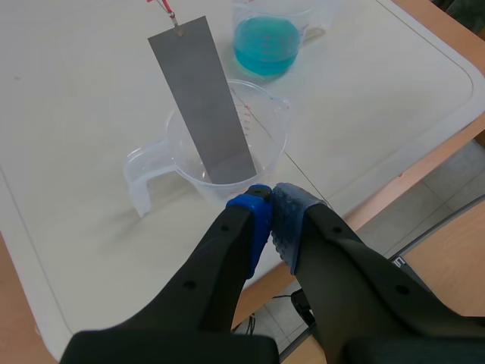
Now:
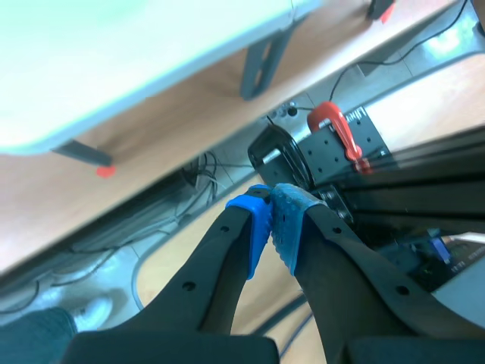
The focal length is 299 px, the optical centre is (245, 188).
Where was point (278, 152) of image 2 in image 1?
hidden
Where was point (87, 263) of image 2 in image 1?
out of view
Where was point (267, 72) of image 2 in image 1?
hidden
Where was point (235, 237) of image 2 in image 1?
on the gripper
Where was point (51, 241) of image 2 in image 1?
out of view
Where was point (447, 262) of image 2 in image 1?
out of view
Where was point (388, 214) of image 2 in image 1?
out of view
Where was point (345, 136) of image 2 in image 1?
hidden
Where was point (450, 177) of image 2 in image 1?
out of view
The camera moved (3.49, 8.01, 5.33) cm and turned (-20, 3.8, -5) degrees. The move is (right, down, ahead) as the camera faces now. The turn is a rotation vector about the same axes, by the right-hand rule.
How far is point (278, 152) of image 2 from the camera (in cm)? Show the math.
Same point in image 1: hidden, so can't triangulate
Depth: about 44.3 cm
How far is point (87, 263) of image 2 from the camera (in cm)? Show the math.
Same point in image 1: out of view, so can't triangulate
Depth: about 111.3 cm
